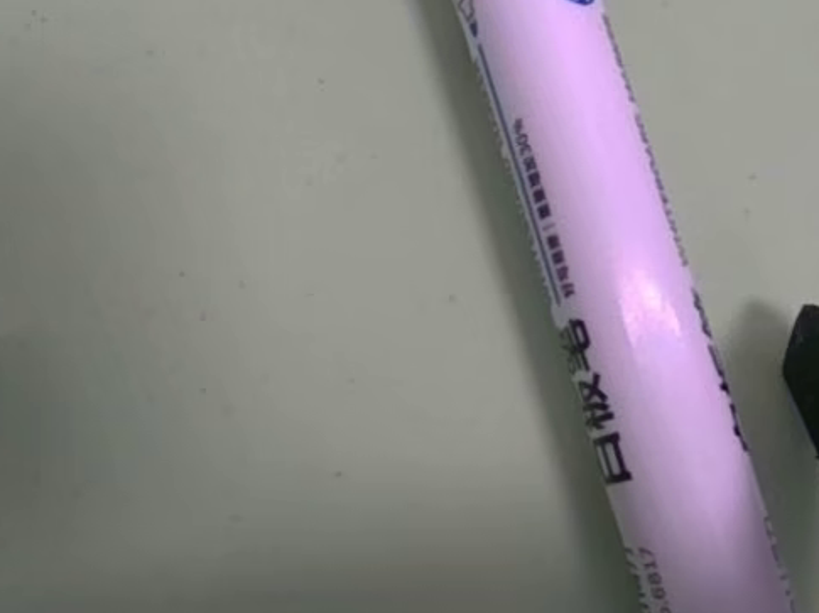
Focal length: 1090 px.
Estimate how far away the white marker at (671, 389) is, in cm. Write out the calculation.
True size ≈ 1.6 cm
Edges: (584, 417), (724, 373)
Size in pixels = √((724 - 584)² + (417 - 373)²) = 147 px
Depth = focal length × true size / size in pixels = 1090 × 1.6 / 147 = 11.9 cm
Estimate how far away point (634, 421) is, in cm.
11.7
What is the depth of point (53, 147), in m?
0.14
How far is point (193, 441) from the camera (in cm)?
13.3
